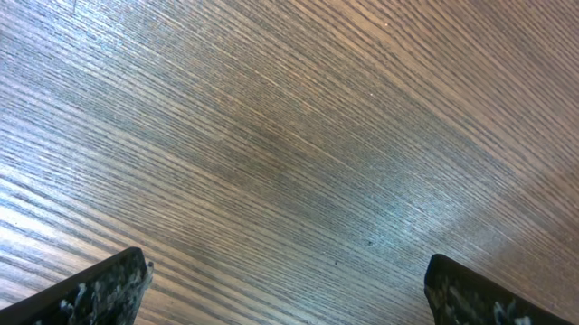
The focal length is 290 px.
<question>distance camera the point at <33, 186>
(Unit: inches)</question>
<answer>4.7 inches</answer>
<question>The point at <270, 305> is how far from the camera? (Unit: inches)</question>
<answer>5.9 inches</answer>
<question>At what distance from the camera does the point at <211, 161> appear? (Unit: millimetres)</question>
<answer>130 millimetres</answer>
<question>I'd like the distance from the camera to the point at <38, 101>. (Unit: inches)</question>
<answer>4.4 inches</answer>
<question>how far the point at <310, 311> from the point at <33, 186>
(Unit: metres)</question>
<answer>0.140 metres</answer>
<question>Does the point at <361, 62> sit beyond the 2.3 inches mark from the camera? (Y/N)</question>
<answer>Y</answer>
